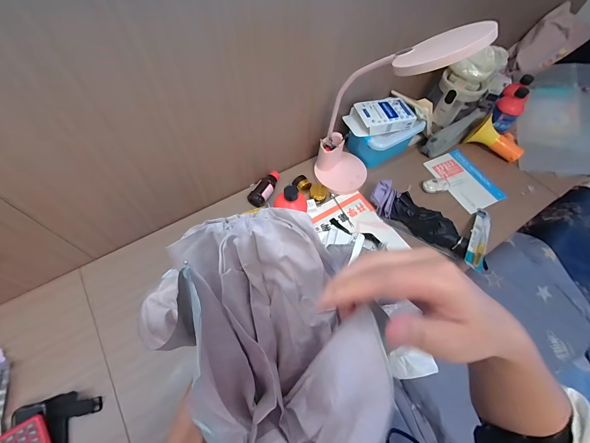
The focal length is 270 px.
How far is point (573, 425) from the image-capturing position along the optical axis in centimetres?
22.9

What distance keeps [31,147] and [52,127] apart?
4.4 cm

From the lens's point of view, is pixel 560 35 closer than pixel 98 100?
No

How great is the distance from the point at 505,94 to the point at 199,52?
2.880ft

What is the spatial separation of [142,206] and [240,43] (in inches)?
14.88

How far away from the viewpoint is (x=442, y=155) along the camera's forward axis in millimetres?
829

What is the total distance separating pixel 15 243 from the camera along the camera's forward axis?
1.606 ft

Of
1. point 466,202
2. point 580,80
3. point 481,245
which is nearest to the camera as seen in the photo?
point 481,245

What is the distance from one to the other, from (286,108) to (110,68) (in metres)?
0.35

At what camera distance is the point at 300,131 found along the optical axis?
2.311 feet

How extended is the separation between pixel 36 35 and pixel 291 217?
14.60 inches

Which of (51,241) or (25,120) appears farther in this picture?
(51,241)

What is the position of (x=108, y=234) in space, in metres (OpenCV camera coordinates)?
(-0.411, 0.030, 0.605)

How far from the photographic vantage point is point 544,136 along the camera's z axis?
36.89 inches

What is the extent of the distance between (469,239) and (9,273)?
957 millimetres

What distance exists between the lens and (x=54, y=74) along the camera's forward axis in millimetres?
351

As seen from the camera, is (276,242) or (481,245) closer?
(276,242)

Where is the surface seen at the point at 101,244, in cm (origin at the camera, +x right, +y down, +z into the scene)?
(-43.4, 5.3, 61.5)

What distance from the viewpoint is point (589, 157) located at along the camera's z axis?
2.757 ft

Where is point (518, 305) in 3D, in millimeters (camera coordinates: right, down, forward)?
(622, 236, 753)

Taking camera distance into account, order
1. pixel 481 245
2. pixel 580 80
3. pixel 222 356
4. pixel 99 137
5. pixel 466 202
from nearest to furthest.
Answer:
pixel 222 356 → pixel 99 137 → pixel 481 245 → pixel 466 202 → pixel 580 80

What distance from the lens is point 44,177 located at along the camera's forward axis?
44.0 centimetres

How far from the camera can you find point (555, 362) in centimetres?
70.1
